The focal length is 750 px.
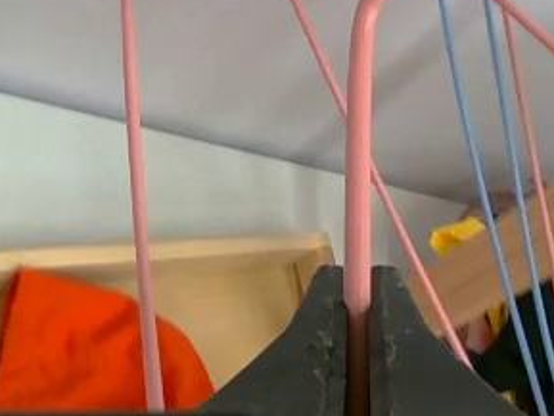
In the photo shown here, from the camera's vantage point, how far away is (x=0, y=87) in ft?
2.210

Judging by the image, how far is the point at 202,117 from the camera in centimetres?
72.2

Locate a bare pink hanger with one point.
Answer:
[363, 89]

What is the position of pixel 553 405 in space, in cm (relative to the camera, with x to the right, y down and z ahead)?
(23.7, 17.0, 62.5)

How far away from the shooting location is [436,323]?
20.84 inches

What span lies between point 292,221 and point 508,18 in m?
0.299

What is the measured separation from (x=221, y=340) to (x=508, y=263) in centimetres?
28.7

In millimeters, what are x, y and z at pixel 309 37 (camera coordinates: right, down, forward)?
(26, -137, 595)

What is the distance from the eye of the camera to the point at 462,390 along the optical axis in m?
0.084

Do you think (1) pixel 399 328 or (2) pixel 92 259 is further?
(2) pixel 92 259

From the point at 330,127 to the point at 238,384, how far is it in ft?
2.172

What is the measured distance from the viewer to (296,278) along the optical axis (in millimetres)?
723

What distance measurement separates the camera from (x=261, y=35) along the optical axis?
0.609 metres

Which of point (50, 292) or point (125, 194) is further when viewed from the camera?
point (125, 194)

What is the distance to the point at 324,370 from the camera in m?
0.092

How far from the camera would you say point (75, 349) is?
586 millimetres

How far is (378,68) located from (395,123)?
0.325 ft

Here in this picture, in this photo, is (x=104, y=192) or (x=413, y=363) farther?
(x=104, y=192)
